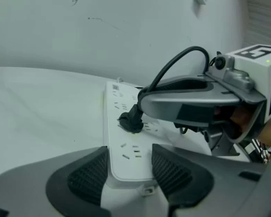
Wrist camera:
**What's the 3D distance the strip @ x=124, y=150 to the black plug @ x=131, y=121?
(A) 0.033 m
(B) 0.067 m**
A

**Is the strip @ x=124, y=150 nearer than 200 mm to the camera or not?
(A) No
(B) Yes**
B

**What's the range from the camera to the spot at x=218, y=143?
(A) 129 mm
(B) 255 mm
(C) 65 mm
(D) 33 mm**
A

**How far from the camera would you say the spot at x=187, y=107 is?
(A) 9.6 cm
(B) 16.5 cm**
A

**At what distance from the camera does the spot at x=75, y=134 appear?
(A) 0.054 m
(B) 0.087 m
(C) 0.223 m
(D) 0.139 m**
D

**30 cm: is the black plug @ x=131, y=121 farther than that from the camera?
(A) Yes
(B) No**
B

